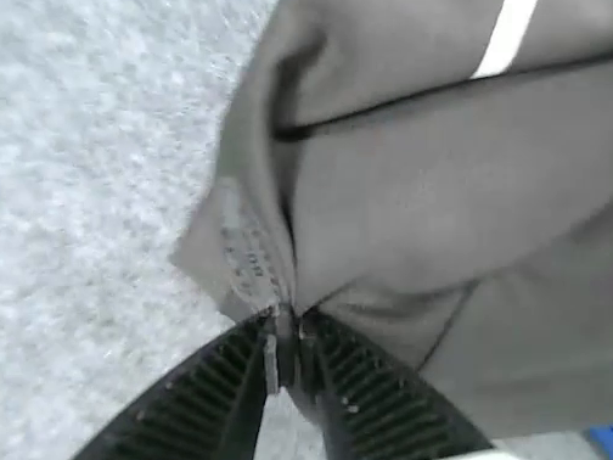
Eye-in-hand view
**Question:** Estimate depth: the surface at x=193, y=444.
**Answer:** The surface at x=193, y=444 sits about 8.5 cm away.

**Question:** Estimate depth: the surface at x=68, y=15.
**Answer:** The surface at x=68, y=15 sits about 16.6 cm away.

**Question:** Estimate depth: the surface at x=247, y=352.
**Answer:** The surface at x=247, y=352 sits about 10.9 cm away.

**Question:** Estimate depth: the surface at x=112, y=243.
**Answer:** The surface at x=112, y=243 sits about 18.1 cm away.

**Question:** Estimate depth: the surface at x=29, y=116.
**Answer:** The surface at x=29, y=116 sits about 17.3 cm away.

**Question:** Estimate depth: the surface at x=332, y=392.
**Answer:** The surface at x=332, y=392 sits about 9.6 cm away.

